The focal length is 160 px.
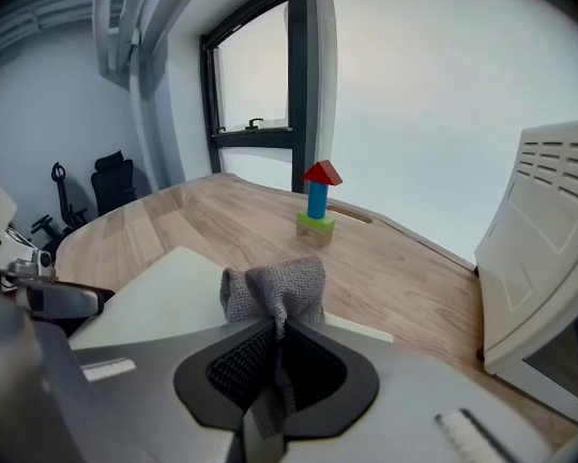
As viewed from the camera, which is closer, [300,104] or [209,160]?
[300,104]

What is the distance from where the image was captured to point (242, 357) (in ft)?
0.21

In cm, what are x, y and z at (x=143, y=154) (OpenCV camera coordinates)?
(-143.1, -78.8, 119.4)

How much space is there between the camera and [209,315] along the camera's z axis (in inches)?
4.06

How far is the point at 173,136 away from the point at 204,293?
1.40 m

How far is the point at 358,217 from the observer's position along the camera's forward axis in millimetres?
367

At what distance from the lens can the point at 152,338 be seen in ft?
0.27

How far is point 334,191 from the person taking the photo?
0.78 m

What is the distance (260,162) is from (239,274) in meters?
1.00

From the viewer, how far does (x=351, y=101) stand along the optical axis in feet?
1.78

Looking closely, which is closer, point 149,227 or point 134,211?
point 149,227

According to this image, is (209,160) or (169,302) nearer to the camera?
(169,302)

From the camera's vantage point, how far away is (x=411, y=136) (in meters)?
0.46

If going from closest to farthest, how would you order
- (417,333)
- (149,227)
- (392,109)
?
(417,333) < (149,227) < (392,109)

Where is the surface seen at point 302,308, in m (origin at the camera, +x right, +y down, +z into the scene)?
(0.010, 0.053, 0.105)

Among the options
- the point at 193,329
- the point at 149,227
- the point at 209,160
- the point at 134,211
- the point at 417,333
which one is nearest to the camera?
the point at 193,329

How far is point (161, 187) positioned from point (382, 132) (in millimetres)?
2029

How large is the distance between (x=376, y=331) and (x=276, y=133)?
2.982ft

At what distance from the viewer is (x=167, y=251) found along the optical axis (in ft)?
0.85

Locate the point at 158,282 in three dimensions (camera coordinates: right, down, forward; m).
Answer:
(-0.125, 0.048, 0.124)

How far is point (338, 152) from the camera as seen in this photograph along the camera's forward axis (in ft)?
2.24

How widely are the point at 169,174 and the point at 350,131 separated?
1.72 m

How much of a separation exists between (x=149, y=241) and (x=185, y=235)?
0.09m
